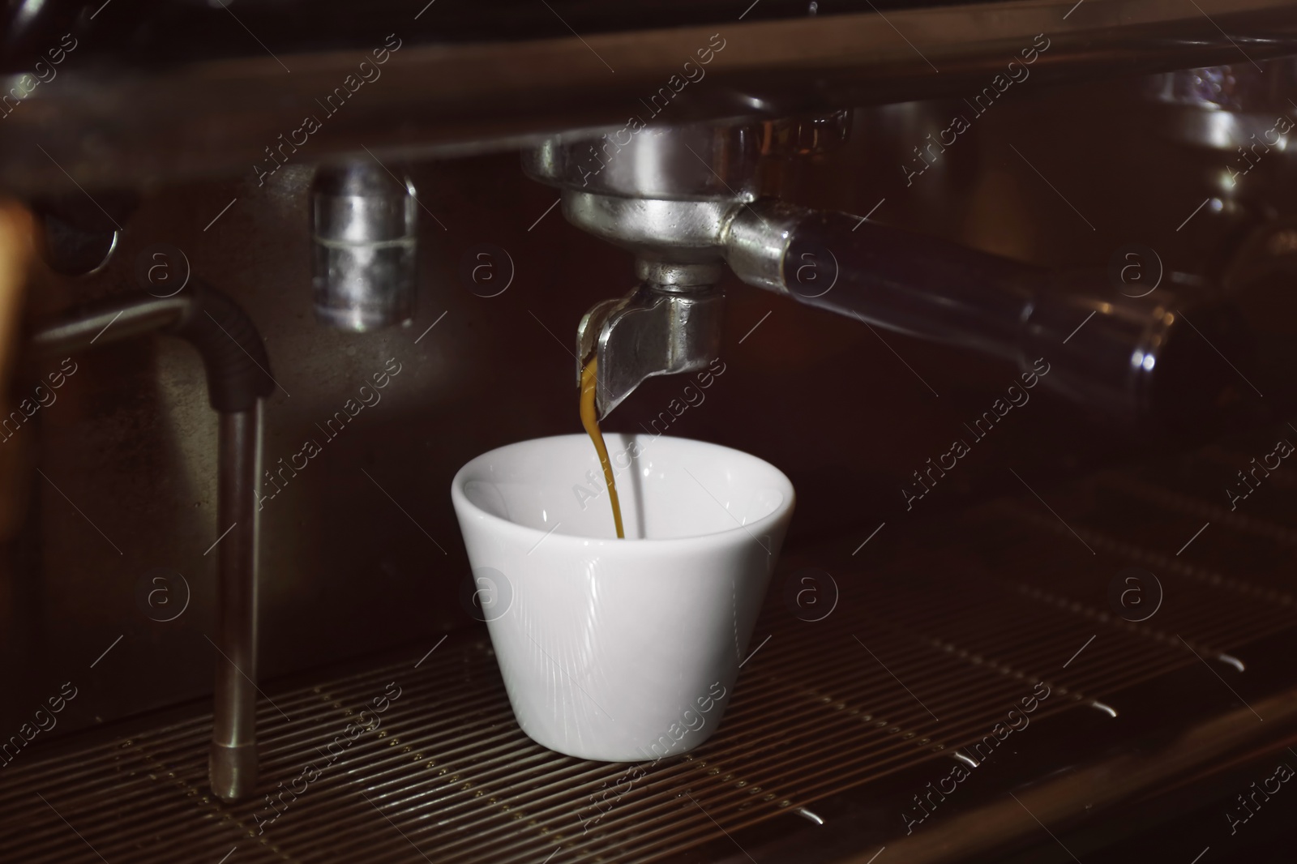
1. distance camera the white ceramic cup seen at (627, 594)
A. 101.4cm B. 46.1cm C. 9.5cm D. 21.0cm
B
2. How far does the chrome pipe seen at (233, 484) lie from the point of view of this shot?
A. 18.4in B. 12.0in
A
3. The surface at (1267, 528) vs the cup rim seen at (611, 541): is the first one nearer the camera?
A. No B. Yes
A
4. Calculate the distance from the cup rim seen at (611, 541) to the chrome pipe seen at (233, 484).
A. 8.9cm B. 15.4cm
A
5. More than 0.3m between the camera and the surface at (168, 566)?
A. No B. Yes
B
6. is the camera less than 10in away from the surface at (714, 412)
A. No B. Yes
A
